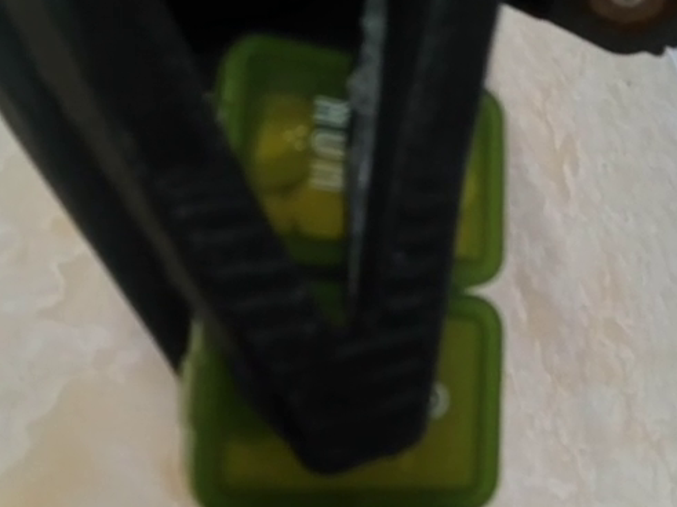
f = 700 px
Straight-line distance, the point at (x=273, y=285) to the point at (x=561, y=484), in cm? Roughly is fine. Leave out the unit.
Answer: 25
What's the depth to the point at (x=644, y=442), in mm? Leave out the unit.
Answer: 317
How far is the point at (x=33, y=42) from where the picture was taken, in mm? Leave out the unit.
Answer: 64
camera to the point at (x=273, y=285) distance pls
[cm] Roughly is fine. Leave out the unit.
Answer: 7
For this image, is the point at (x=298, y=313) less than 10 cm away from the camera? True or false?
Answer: True.
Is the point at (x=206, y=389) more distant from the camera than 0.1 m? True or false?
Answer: False.
